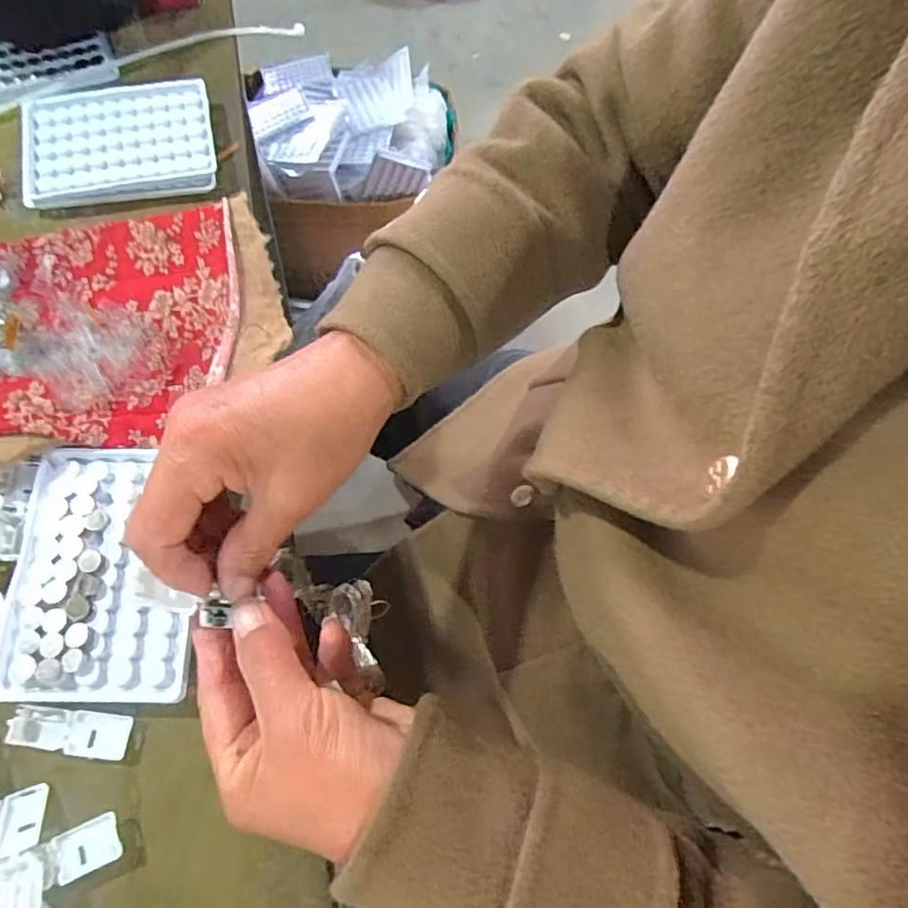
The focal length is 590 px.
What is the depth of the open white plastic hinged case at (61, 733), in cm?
28.2
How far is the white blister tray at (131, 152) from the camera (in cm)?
42.0
